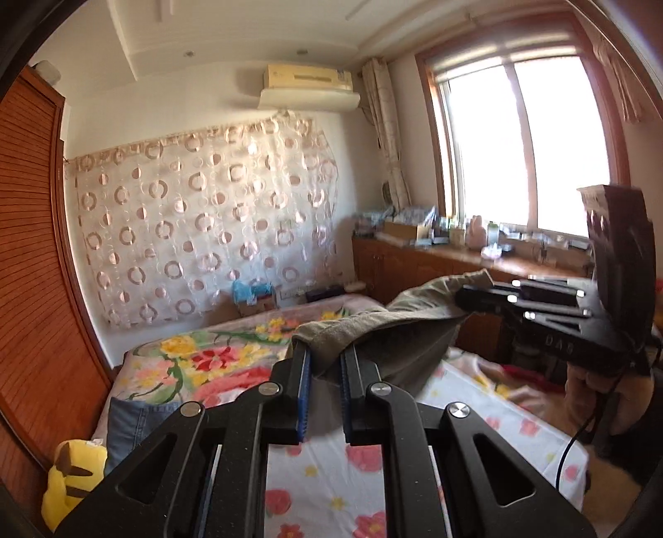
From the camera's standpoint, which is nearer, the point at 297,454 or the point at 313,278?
the point at 297,454

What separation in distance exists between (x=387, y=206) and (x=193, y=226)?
5.272 ft

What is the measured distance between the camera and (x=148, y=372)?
0.871 meters

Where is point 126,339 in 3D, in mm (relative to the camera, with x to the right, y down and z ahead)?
(-1585, 489, 1549)

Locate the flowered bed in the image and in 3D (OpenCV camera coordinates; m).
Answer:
(507,429), at (0.304, 0.251, 0.290)

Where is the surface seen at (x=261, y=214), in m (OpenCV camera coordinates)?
(-0.486, -0.490, 1.868)

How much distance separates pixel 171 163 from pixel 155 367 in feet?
4.550

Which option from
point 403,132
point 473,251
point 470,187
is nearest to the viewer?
point 473,251

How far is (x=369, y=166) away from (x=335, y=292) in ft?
3.866

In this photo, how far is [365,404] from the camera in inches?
2.81

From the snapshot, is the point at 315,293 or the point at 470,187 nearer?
the point at 470,187

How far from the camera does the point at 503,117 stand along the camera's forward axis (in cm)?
112.9

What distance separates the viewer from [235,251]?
1.856m

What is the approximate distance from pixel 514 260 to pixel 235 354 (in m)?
1.548

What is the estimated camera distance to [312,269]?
2124 mm

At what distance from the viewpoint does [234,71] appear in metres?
1.472

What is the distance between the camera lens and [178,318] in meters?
1.737

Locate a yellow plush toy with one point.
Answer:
(74, 475)

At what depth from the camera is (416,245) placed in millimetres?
1660
